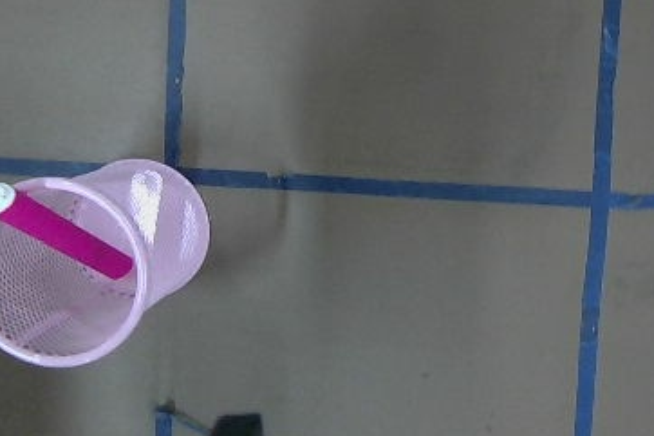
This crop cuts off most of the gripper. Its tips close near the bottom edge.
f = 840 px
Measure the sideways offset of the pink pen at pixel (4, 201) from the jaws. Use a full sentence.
Measured sideways from the fingers, the position of the pink pen at pixel (4, 201) is 0.209 m to the left.
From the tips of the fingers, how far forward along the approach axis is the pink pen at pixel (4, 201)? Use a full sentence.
Moving straight along its axis, the tool tip reaches the level of the pink pen at pixel (4, 201) after 0.210 m.
